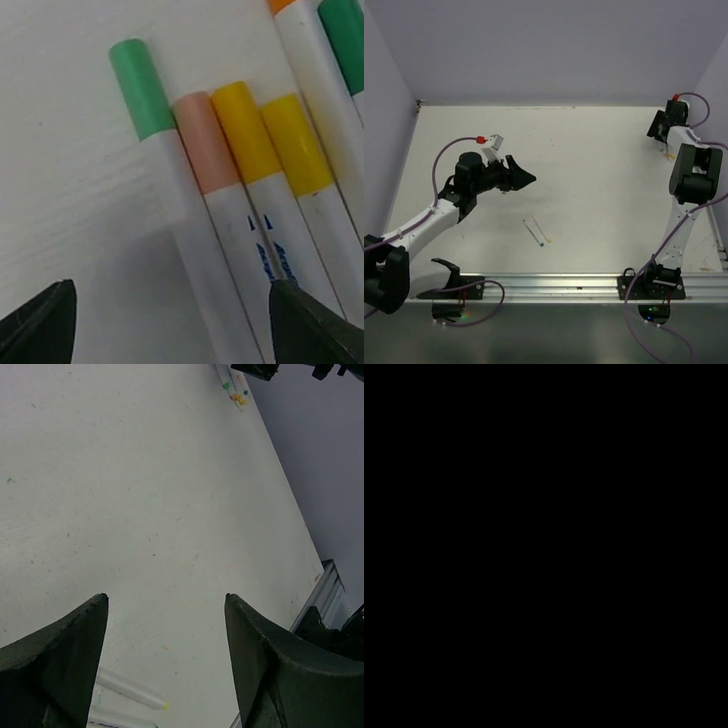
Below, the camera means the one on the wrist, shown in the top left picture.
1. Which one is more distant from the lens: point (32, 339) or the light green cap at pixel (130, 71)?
light green cap at pixel (130, 71)
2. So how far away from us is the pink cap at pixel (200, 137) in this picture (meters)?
0.162
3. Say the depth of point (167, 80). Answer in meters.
0.172
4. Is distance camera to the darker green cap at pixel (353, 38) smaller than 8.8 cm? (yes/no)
No
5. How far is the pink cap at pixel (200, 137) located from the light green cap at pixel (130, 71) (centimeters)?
2.9
